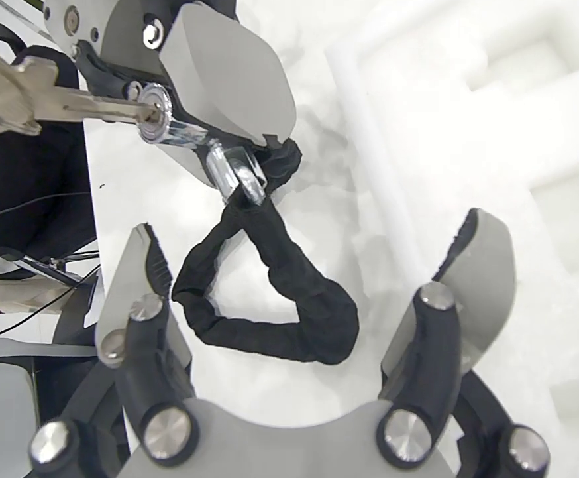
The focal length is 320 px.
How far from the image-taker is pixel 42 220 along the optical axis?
0.602 metres

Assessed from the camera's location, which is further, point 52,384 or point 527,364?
point 52,384

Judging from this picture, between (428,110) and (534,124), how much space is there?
0.189 feet

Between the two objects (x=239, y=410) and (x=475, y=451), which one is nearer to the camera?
(x=475, y=451)

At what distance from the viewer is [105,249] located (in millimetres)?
375

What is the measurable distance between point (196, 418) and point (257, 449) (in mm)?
14

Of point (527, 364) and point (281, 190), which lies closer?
point (527, 364)

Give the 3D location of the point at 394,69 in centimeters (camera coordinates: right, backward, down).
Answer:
(6.6, -18.7, -10.7)

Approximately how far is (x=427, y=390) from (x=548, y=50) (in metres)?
0.212

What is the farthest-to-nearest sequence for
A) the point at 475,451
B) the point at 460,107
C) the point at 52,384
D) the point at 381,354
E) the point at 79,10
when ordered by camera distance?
the point at 52,384 > the point at 381,354 > the point at 460,107 > the point at 79,10 > the point at 475,451

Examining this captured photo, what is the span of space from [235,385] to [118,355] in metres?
0.216

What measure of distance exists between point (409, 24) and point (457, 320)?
7.61 inches

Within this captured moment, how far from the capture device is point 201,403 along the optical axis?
0.066m

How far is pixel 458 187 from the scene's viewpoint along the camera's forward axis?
0.168 m

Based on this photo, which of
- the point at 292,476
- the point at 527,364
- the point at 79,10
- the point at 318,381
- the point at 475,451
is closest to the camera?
the point at 292,476

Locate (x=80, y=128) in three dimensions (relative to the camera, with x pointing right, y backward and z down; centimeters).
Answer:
(-33.7, -49.3, -17.7)

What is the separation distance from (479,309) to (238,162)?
8.6 cm

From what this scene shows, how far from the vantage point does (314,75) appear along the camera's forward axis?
0.255m

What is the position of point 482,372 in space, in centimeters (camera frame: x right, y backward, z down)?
(9.8, -15.6, 6.8)

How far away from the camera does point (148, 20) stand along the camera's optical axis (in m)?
0.100

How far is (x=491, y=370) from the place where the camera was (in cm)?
15.5

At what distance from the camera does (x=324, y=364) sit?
238 mm

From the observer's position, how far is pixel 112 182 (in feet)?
1.246
